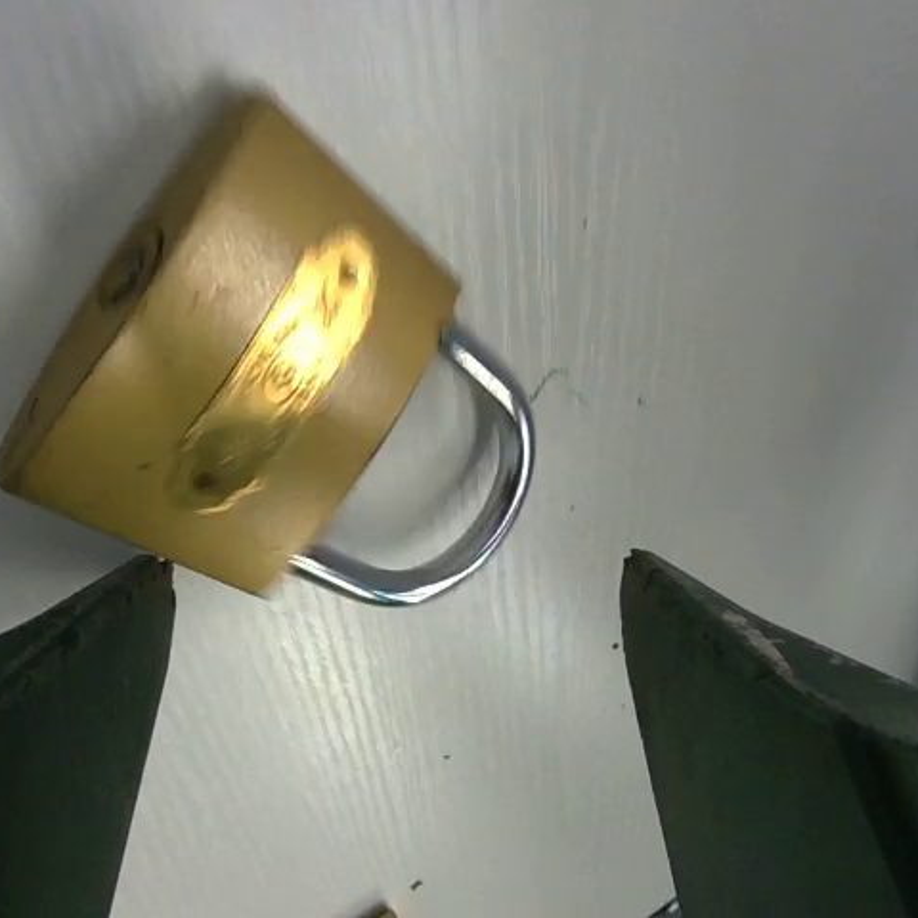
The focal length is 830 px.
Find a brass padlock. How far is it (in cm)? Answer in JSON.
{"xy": [259, 329], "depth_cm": 11.5}
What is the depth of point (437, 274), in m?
0.132
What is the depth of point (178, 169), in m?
0.120
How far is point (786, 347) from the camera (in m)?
0.222
